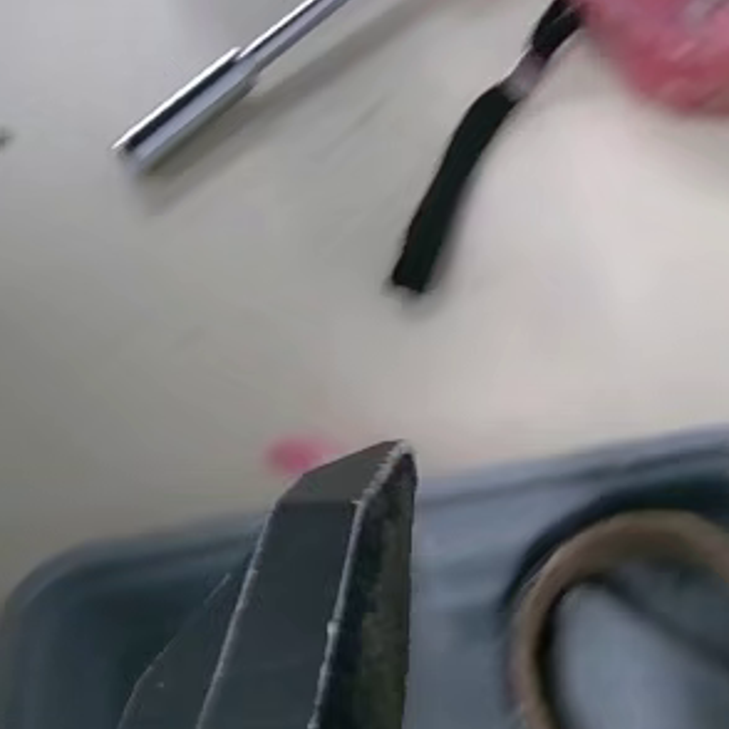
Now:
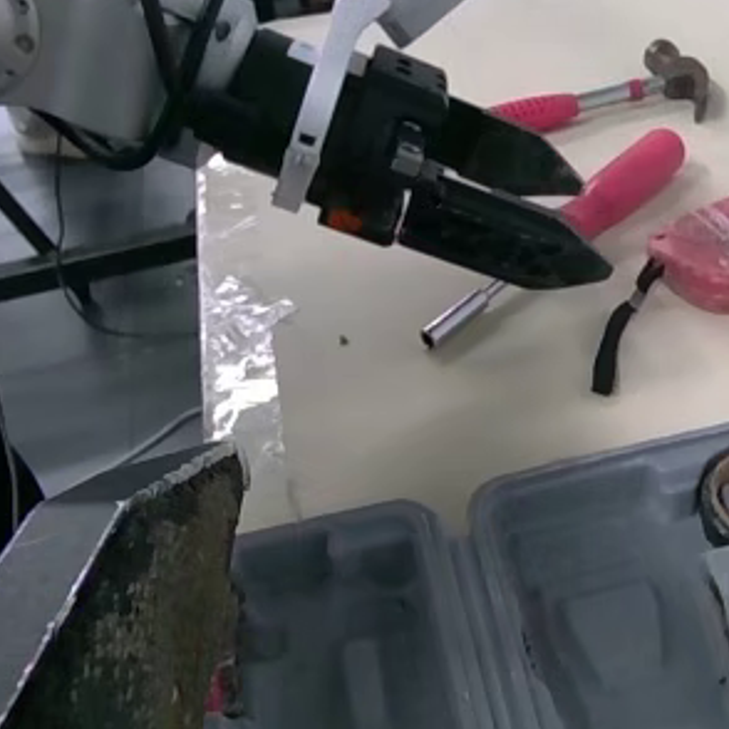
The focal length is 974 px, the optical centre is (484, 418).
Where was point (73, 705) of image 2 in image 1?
on the gripper
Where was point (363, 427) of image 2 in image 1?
out of view
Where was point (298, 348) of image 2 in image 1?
out of view
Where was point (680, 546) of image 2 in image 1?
out of view
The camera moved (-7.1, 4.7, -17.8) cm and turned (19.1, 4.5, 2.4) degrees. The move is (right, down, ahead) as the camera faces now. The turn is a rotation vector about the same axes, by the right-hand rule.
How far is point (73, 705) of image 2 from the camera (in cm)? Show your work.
In image 1: it moves with the camera, so can't triangulate
Depth by eye ≈ 6.2 cm
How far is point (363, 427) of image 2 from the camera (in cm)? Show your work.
In image 1: out of view, so can't triangulate
Depth by eye ≈ 35.4 cm
